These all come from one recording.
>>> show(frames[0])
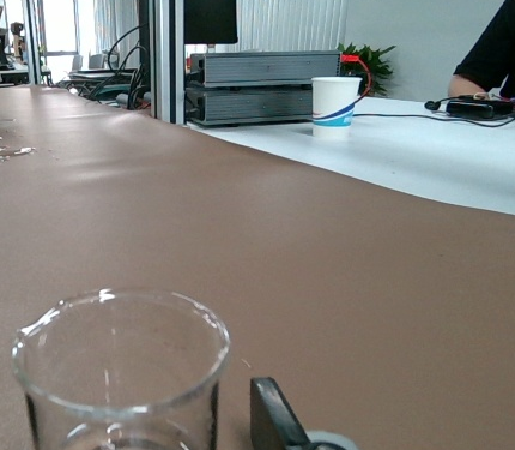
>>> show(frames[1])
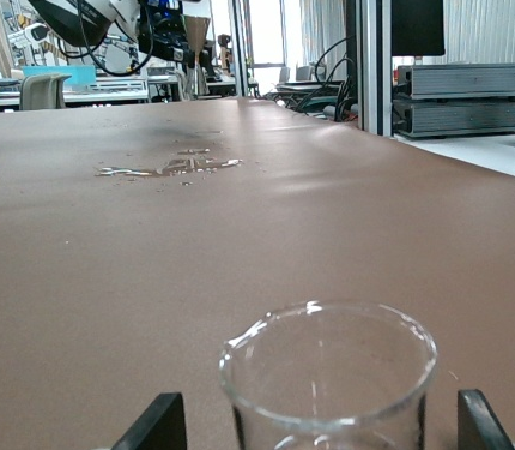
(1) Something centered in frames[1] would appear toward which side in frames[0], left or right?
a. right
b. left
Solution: b
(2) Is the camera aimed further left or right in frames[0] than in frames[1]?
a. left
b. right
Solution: b
